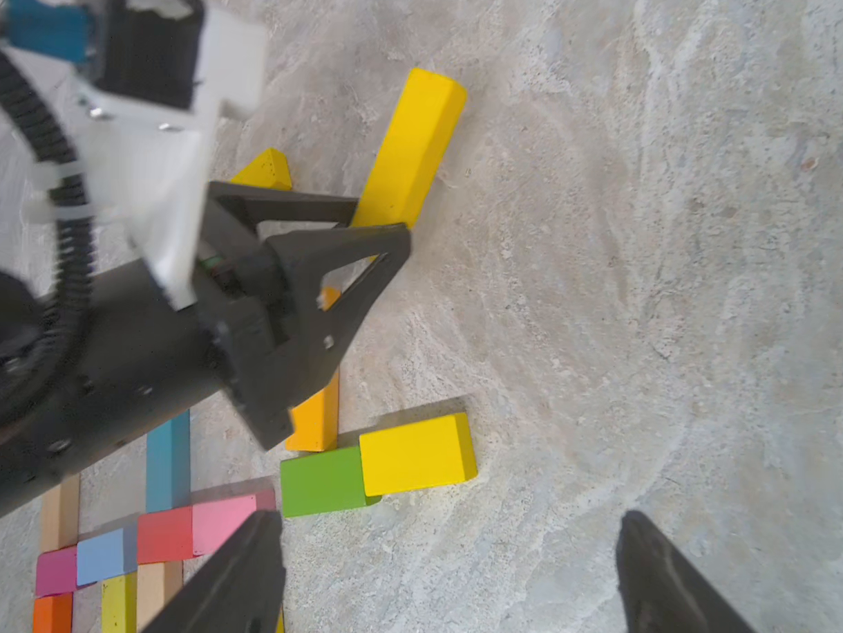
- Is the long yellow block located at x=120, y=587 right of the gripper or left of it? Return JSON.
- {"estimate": "left"}
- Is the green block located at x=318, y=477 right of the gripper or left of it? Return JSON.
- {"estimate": "left"}
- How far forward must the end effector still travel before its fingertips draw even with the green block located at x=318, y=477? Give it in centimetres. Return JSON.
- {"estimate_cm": 12.2}
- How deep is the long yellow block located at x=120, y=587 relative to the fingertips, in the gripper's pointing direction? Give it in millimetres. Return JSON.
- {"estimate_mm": 134}
